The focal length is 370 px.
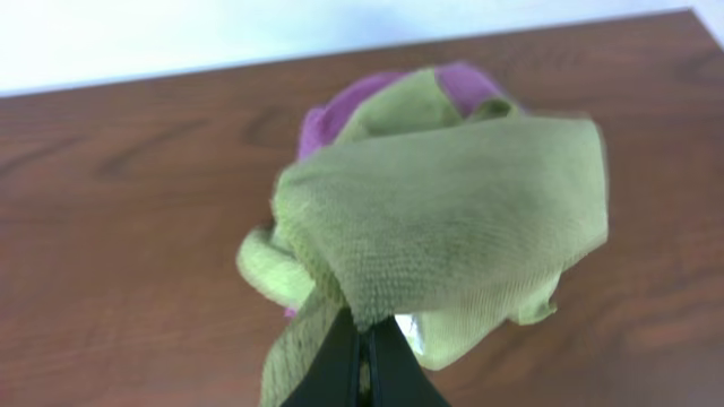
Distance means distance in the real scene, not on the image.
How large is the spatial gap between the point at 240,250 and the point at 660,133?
1.433 ft

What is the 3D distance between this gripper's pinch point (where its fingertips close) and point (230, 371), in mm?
234

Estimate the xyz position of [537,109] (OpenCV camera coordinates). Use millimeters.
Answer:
(190, -98, 387)

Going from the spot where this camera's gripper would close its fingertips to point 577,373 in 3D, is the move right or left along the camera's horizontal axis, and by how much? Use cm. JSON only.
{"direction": "right", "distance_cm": 17.4}

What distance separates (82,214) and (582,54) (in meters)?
0.547

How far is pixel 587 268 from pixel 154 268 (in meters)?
0.377

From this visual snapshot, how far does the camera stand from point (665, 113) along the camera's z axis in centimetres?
38.9

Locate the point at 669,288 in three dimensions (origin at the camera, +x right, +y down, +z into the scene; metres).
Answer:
(0.270, 0.076, 0.316)

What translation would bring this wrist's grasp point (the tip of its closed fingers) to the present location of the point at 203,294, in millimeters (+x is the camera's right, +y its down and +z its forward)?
(-130, 43, 211)

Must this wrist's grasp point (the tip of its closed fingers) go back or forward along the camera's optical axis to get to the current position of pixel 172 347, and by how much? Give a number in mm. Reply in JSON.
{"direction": "forward", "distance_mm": 194}

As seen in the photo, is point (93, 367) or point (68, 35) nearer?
point (93, 367)

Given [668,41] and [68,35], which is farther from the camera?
[668,41]

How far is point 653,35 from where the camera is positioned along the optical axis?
434 mm

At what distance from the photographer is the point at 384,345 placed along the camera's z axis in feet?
0.237

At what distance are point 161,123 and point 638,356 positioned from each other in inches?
18.83

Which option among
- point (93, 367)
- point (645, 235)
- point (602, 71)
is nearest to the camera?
point (93, 367)

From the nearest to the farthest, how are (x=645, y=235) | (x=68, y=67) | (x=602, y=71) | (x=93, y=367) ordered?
(x=93, y=367) < (x=645, y=235) < (x=68, y=67) < (x=602, y=71)

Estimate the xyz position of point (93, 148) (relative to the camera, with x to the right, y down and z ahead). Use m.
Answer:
(-0.259, -0.052, 0.355)

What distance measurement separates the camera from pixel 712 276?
1.055ft

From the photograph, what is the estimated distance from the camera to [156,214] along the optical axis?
33.1cm

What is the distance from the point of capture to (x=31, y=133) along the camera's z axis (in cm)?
36.0

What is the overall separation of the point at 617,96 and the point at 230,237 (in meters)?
0.428

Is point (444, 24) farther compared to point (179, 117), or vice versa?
point (444, 24)

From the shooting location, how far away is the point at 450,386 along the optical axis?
283 millimetres

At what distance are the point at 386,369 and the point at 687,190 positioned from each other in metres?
0.430

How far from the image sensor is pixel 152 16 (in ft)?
1.166

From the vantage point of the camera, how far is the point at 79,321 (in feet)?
0.966
